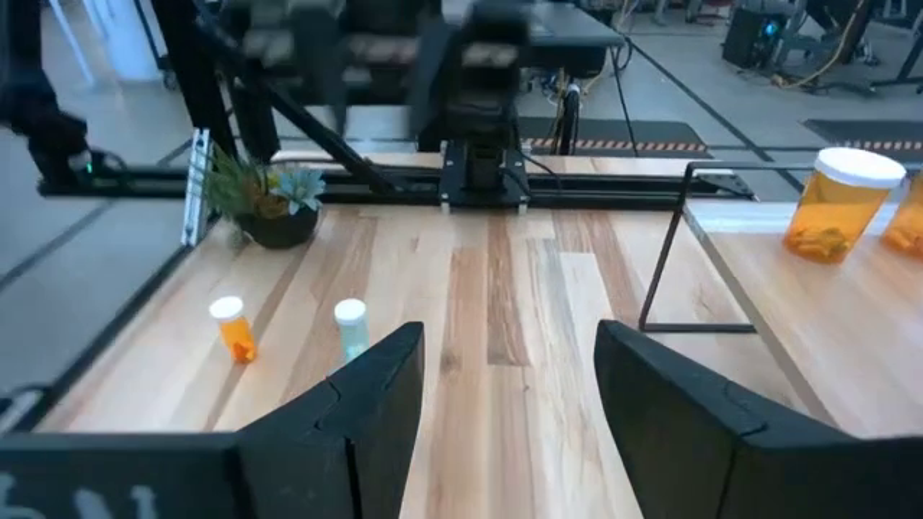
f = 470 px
Operator: left/right distance from the fingertips to the white cap at (x=860, y=167)
Measure in inches.
Robot: right 9.2
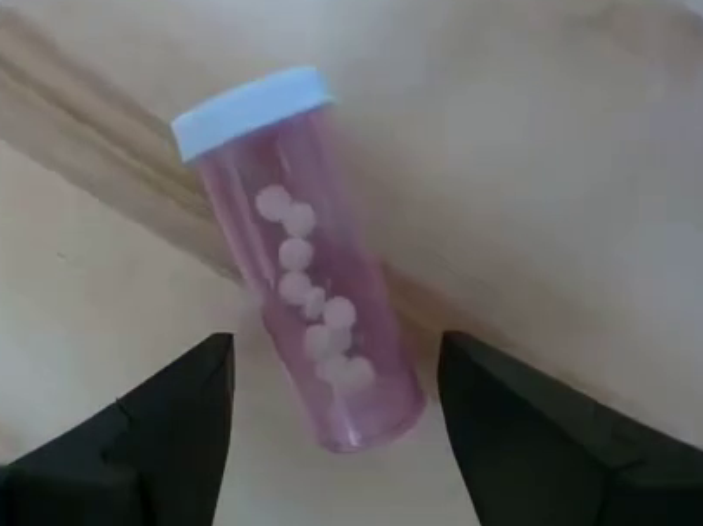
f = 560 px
Operator: left/right distance from the fingertips to the white cap
Measure in inches.
Robot: left 0.4
